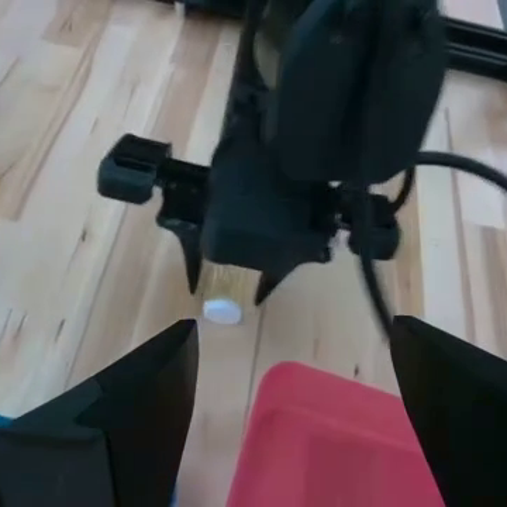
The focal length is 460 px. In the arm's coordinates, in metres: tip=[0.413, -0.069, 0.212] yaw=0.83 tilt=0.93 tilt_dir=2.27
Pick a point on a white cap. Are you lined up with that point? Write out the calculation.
White cap: pixel (223, 311)
Going straight down, the gripper lands at: (209, 470)
Gap right in the picture: about 0.005 m
Gap up in the picture: about 0.110 m
Picture right, in the arm's axes = (cos(yaw), sin(yaw)) = (cos(0.83), sin(0.83)) = (0.675, 0.738)
Picture up, in the arm's axes = (-sin(yaw), cos(yaw)) = (-0.738, 0.675)
Move = gap right * picture right + gap up * picture up = 0.005 * (0.675, 0.738) + 0.110 * (-0.738, 0.675) = (-0.078, 0.078) m
Goal = tip + move = (0.413, -0.069) + (-0.078, 0.078) = (0.335, 0.009) m
Distance to move = sqrt((-0.078)^2 + 0.078^2) = 0.110 m
Lined up (within 0.02 m)? 0.110 >= 0.02, so no
